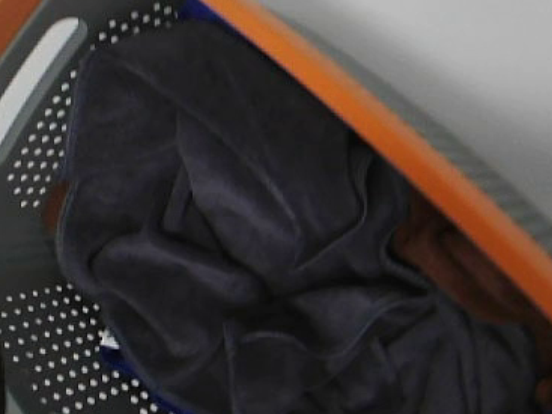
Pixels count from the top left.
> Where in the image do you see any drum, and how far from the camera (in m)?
No drum visible
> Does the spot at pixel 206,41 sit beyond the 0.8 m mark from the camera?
Nope
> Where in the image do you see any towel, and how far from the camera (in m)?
265,285, 0.464 m
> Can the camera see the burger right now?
Nope
